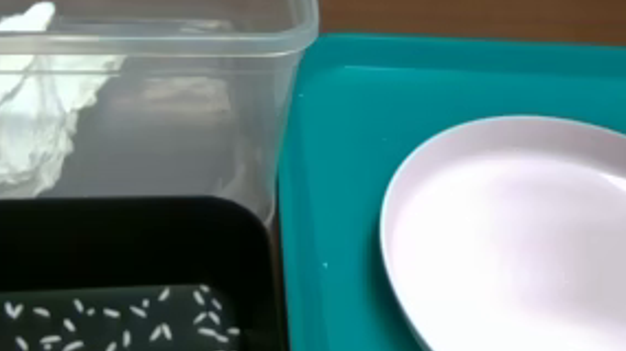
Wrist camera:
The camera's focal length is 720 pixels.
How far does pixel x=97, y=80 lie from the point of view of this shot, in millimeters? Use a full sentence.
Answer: In camera coordinates, pixel x=97, y=80 has a depth of 249 mm.
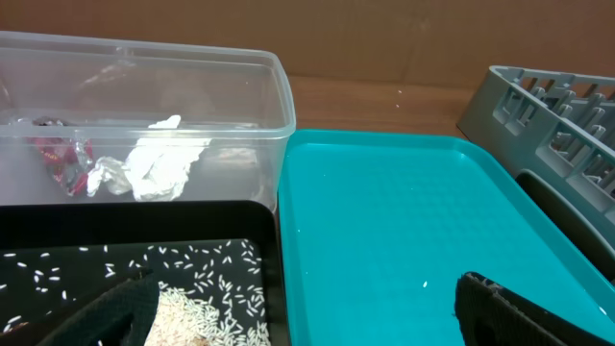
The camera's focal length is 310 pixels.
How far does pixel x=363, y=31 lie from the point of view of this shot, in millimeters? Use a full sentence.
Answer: In camera coordinates, pixel x=363, y=31 has a depth of 569 mm.
